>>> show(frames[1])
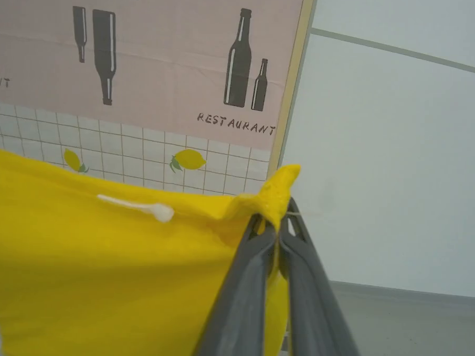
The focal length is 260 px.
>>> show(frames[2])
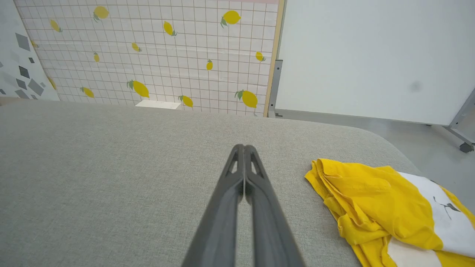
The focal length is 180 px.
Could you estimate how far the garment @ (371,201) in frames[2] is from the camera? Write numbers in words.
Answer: Twenty-three centimetres
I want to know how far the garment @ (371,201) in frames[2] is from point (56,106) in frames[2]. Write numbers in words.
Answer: Seventy centimetres
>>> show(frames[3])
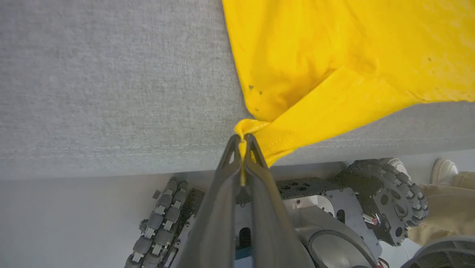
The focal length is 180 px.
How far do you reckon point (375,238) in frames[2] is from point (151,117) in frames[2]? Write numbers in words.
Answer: Forty-five centimetres
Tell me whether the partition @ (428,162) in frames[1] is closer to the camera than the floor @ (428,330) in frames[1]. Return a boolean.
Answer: True
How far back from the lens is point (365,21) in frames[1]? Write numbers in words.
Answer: Sixty-two centimetres
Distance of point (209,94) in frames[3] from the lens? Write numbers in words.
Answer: Twelve centimetres
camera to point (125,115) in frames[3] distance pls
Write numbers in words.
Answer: Eleven centimetres
